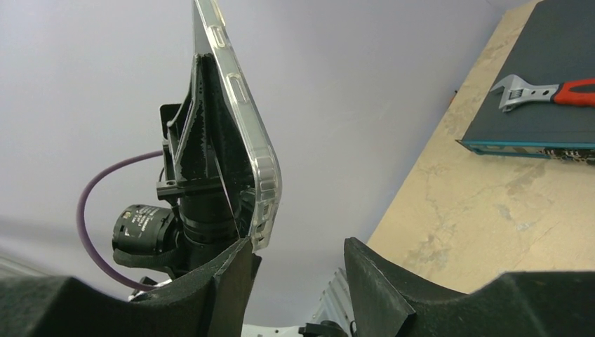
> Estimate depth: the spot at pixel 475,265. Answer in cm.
44.7 cm
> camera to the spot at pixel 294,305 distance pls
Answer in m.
0.763 m
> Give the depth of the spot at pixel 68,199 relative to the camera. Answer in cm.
63.5 cm
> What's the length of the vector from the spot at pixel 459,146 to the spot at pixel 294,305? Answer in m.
0.535 m
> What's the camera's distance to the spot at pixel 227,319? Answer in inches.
3.6 in
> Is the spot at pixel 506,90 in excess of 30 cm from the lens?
yes
